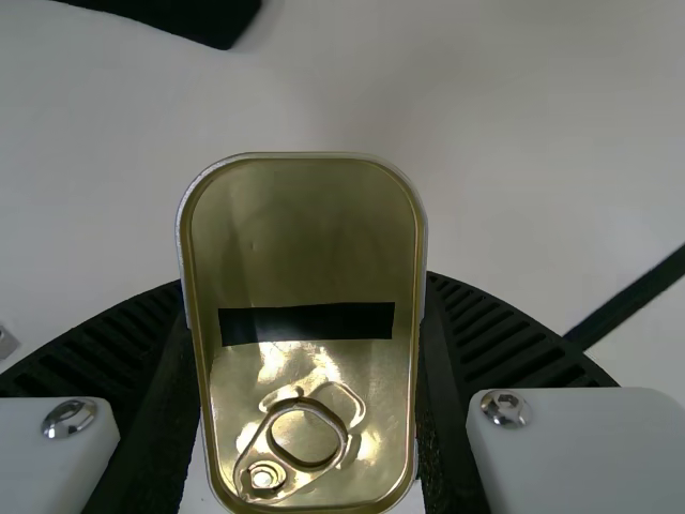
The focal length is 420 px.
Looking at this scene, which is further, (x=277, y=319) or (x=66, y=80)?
(x=66, y=80)

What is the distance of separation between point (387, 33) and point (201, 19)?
0.342ft

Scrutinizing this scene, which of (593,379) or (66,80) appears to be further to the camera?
(66,80)

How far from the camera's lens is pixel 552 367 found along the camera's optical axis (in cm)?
7.6

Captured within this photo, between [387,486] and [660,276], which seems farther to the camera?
[660,276]

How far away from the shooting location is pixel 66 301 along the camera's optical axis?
9.89 inches

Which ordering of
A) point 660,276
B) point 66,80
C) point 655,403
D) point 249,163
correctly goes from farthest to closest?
point 660,276, point 66,80, point 249,163, point 655,403

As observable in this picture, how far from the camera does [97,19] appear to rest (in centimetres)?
22.8

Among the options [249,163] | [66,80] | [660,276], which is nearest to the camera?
[249,163]

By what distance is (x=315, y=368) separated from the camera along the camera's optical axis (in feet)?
0.334

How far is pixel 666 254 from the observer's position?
0.270 metres

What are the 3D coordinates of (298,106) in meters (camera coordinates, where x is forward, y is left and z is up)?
(0.242, 0.026, 0.086)

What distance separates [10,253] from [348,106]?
0.710 ft

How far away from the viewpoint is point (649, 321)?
277 mm

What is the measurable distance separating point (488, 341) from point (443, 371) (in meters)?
0.013

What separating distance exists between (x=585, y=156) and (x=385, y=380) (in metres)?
0.227

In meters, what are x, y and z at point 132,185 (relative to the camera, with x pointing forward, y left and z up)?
(0.243, 0.123, 0.041)

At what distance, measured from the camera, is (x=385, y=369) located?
10.2cm

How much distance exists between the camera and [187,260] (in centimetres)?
9.4

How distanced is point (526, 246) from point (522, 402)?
8.67 inches

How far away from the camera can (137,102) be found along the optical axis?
0.775 feet

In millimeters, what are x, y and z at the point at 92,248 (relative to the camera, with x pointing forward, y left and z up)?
(247, 149, 4)

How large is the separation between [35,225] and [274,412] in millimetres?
223
